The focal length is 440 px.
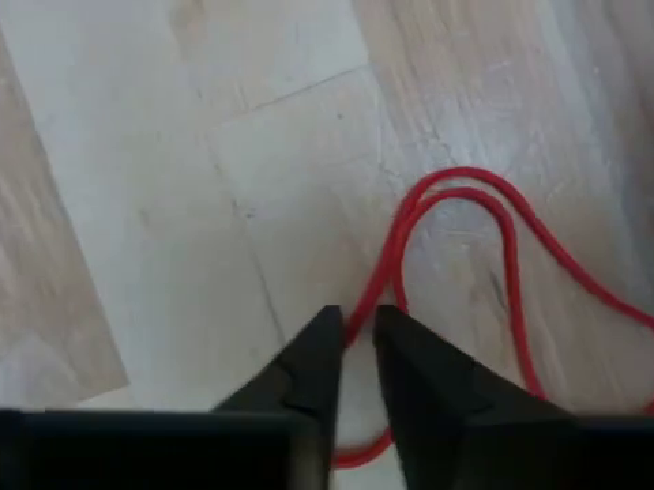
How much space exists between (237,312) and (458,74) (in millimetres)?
78

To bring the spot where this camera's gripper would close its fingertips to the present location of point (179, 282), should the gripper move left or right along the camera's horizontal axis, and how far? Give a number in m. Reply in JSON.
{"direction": "left", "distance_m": 0.046}

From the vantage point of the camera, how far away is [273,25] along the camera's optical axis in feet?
0.350

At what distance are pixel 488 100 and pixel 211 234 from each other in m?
0.074

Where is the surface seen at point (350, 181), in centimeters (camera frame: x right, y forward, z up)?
(0.6, 10.7, 1.5)

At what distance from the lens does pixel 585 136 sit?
10.3cm

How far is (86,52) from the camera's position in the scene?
11.0 cm

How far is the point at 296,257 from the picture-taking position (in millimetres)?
109

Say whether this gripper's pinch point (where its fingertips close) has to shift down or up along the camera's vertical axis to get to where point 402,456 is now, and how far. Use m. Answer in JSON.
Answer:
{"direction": "down", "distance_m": 0.021}

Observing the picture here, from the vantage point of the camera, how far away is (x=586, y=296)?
0.105 metres

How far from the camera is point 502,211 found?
10.5cm

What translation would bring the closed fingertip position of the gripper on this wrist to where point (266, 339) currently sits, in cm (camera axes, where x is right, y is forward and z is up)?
(-2.4, 0.2, -0.5)

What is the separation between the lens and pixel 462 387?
0.213 feet

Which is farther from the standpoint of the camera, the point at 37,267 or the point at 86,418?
the point at 37,267

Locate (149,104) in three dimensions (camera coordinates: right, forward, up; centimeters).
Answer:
(-4.5, 11.0, 3.5)

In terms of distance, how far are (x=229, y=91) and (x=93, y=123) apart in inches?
1.43

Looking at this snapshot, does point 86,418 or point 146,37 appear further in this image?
point 146,37

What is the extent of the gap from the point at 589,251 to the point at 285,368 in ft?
0.256

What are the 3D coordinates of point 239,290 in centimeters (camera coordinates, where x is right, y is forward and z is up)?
(-2.2, 11.1, -1.1)

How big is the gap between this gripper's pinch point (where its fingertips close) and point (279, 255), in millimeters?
26

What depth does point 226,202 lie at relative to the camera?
11.0 cm

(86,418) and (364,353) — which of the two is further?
(364,353)

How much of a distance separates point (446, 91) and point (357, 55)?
23 millimetres

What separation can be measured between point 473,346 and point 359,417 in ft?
0.109

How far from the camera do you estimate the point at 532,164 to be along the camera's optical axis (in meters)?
0.104
